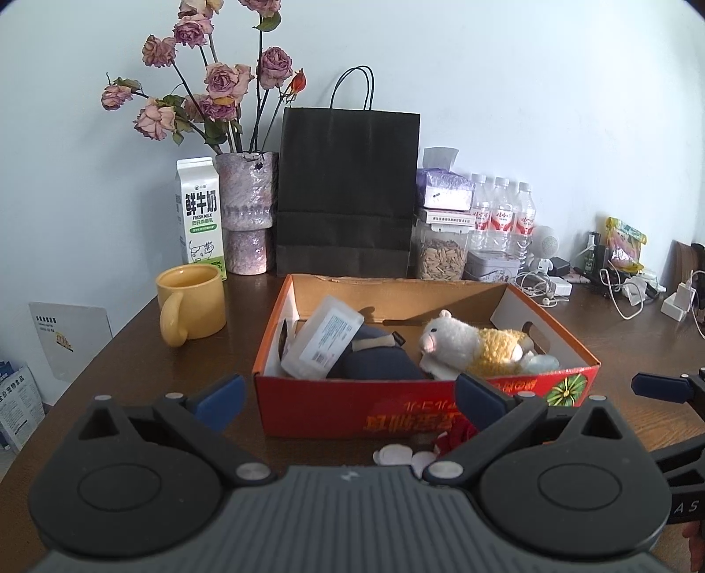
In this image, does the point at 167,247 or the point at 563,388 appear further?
the point at 167,247

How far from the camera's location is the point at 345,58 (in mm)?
568

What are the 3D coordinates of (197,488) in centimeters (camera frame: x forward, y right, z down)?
(4.9, -2.9, 3.6)

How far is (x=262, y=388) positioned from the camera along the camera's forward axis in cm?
23.8

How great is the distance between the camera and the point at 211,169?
52.5cm

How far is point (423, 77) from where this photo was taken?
58.8cm

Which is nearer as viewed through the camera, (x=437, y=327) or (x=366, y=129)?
(x=437, y=327)

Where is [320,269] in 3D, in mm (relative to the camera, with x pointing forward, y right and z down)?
(631, -58, -48)

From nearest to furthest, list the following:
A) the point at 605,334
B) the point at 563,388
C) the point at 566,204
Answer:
the point at 563,388 → the point at 605,334 → the point at 566,204

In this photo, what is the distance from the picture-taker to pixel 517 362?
0.985 feet

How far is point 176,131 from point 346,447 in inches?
21.32

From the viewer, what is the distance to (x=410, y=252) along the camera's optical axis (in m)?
0.654

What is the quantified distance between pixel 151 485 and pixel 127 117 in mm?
867

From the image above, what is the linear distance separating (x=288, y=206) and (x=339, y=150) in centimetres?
14.0

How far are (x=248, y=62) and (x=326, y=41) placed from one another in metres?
0.174

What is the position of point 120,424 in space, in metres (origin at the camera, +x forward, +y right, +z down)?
(0.066, -0.061, 0.034)

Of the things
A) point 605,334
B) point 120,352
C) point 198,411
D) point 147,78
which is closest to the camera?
point 198,411

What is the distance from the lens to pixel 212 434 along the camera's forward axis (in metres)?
0.070

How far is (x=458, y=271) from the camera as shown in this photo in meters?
0.638

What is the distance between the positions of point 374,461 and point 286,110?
1.855 feet

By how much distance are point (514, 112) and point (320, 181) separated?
1.627ft

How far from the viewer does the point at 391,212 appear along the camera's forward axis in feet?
1.944
